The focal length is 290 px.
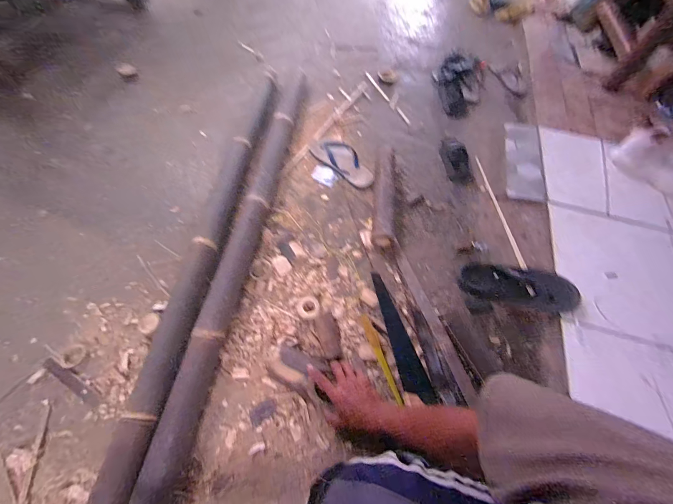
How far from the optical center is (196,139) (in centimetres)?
107.2

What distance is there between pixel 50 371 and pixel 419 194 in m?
1.09

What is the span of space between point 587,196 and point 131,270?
1.42 metres

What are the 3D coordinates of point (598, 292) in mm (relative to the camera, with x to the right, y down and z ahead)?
(695, 107, 766)

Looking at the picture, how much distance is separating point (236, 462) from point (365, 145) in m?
1.02

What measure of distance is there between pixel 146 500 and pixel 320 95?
4.261ft

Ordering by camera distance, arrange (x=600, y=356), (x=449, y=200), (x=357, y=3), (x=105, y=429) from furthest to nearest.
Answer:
(x=357, y=3) → (x=449, y=200) → (x=600, y=356) → (x=105, y=429)

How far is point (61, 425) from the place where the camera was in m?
0.59

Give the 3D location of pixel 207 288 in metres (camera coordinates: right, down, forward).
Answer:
(-0.320, 0.090, 0.718)

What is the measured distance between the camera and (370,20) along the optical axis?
151.4cm

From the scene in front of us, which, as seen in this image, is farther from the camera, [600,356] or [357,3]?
[357,3]

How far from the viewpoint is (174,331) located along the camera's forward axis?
0.64 metres

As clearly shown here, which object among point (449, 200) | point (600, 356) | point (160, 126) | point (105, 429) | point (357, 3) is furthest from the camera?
point (357, 3)

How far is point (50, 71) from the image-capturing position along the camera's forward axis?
119.2 cm

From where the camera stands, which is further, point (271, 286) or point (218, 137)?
point (218, 137)

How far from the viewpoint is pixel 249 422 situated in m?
0.62

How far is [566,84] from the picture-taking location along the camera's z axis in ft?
4.15

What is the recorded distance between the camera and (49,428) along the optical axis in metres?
0.58

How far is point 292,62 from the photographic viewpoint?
1253mm

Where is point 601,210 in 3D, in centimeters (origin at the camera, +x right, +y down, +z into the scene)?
(85.4, -13.4, 92.8)

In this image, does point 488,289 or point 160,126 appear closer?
point 488,289

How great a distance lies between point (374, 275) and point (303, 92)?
0.82m

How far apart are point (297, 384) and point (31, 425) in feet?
1.76
